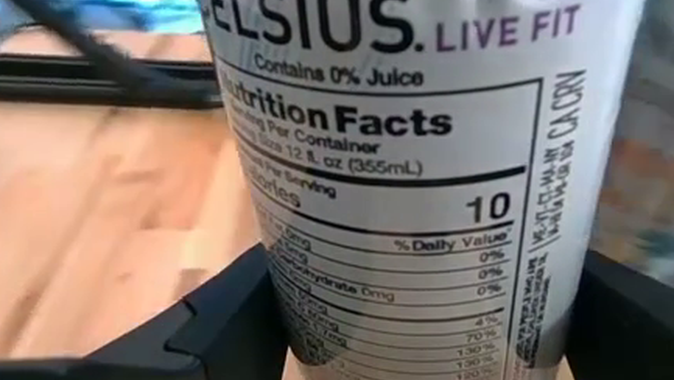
the spot at pixel (x=117, y=330) observed depth (m):
0.36
depth to the spot at pixel (x=215, y=302) (m):
0.08
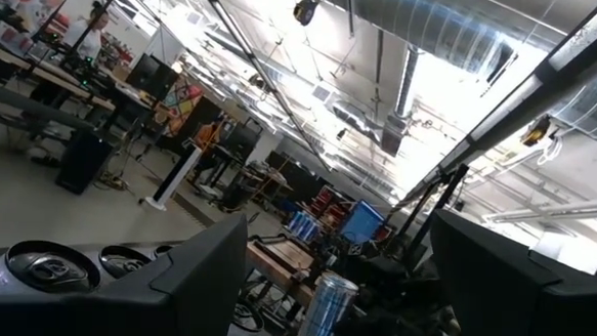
the spot at pixel (x=304, y=76) observed depth (m):
5.83
depth to the spot at pixel (x=14, y=214) (m):
2.33
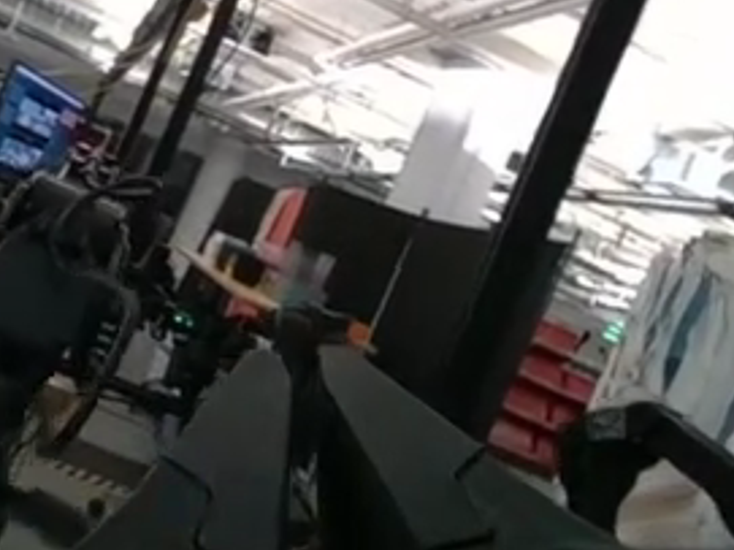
the spot at pixel (x=109, y=12) observed depth (m):
5.33
depth to the spot at pixel (x=361, y=23) (m):
5.65
